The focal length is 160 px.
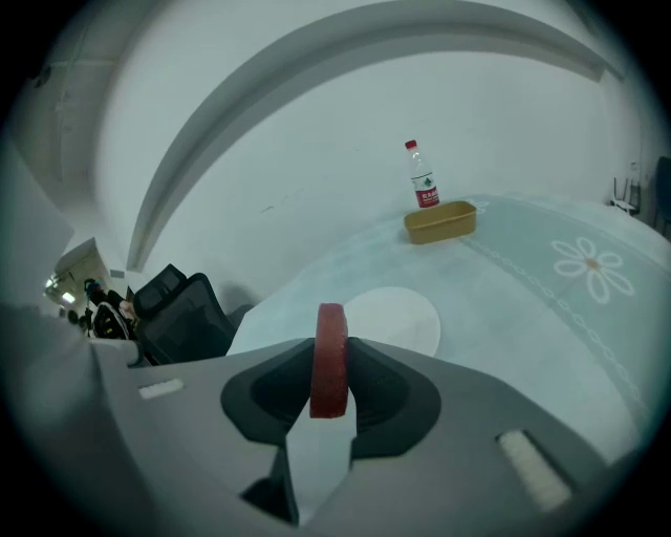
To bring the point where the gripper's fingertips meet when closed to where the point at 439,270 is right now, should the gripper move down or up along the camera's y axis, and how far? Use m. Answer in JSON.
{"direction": "up", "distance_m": 0.045}

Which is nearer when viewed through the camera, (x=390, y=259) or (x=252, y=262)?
(x=390, y=259)

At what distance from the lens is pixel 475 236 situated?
26.5 centimetres

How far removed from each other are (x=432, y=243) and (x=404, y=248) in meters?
0.07

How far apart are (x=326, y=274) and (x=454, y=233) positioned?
1.054 ft

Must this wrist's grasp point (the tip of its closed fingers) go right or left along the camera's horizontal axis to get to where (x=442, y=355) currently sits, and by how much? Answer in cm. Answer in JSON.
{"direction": "right", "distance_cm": 12.3}

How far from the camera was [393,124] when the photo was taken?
1.447 ft

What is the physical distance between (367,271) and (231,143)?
0.82 metres

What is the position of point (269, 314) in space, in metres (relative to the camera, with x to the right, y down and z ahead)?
(-0.164, 0.120, 0.367)

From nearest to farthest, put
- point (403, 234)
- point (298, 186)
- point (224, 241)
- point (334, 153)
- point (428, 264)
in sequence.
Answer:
point (428, 264) < point (403, 234) < point (334, 153) < point (298, 186) < point (224, 241)

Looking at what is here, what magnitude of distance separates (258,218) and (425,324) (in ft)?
2.55

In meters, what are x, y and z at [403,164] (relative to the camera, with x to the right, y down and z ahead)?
(0.248, -0.377, 0.504)

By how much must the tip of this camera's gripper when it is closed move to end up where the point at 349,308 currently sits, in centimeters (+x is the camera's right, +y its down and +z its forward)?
(3.0, 2.1, 15.6)

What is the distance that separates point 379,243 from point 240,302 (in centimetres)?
106.4

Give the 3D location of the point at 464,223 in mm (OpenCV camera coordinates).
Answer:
(274, -89, 278)

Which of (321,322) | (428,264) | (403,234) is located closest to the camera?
(321,322)

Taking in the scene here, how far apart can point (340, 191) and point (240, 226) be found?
1.769ft

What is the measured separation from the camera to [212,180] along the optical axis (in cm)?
63.6

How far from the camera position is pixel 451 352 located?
136 millimetres

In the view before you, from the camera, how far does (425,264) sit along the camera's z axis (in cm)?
27.5

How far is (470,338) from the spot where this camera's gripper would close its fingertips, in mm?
161

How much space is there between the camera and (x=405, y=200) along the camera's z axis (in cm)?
56.5

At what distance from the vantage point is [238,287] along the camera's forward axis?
963mm

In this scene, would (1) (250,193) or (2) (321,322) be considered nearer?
(2) (321,322)

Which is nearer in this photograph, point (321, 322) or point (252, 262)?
point (321, 322)

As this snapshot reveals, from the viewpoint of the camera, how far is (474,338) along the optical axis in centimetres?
13.3

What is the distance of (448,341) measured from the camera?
0.15 metres
